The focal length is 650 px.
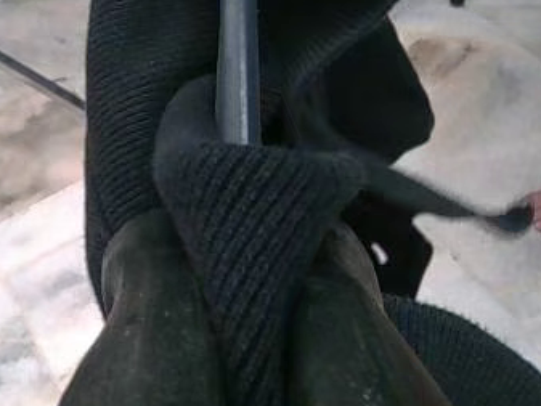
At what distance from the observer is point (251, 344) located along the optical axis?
6.0cm

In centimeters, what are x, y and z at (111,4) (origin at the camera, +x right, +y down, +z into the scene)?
(-2.7, -3.4, 10.8)

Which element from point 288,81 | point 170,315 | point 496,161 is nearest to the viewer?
point 170,315

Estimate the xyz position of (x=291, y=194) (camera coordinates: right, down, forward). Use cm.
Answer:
(0.2, -0.1, 6.6)

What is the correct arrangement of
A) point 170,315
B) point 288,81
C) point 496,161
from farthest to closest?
point 496,161 > point 288,81 > point 170,315

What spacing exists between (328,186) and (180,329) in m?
0.02

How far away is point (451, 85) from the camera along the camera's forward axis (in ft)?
3.38

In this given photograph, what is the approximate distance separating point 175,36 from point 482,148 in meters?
0.92

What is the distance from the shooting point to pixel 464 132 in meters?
0.99

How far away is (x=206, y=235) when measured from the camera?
65mm

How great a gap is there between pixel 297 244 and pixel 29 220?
1124 millimetres

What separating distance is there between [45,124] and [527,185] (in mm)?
836

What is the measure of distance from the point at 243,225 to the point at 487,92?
1.01 m

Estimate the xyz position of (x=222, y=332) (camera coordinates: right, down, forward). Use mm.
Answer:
(-5, 12, 61)

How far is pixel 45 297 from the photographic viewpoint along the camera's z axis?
101.6cm

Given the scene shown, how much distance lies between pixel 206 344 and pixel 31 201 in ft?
3.77

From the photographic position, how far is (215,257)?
0.209ft

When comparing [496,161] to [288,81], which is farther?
[496,161]

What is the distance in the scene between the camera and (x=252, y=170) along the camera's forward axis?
65 mm

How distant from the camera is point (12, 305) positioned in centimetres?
102.3

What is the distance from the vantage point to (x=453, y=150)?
978 mm
